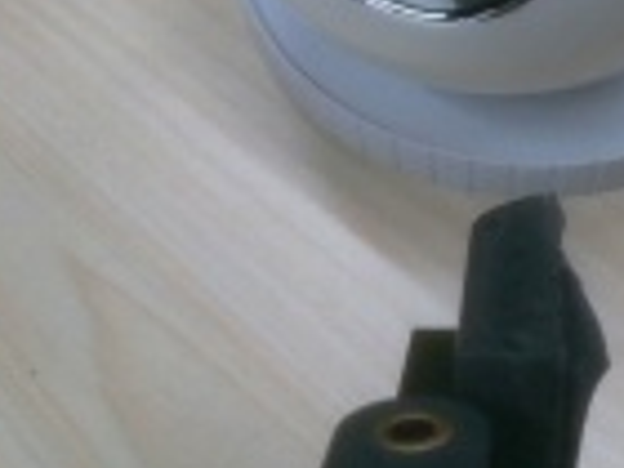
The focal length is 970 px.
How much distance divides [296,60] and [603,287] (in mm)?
99

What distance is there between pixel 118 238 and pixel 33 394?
4.2 centimetres

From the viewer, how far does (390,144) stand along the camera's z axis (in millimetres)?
249

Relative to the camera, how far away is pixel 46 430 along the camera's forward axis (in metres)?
0.24

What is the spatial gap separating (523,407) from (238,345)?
0.17 m

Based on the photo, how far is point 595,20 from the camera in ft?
0.60

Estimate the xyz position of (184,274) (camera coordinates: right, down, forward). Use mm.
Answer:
(-29, 10, 251)

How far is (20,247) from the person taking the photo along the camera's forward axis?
0.26m

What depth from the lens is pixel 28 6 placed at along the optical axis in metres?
0.29

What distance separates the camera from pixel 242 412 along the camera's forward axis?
23.3 centimetres

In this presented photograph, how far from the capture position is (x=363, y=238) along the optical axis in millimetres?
248

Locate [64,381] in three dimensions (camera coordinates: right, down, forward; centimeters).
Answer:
(-5.5, 3.4, 24.4)

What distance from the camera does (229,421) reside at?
233 mm

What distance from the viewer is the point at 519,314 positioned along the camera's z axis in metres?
0.08

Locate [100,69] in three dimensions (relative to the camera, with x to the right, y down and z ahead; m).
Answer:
(-0.056, -0.045, 0.282)
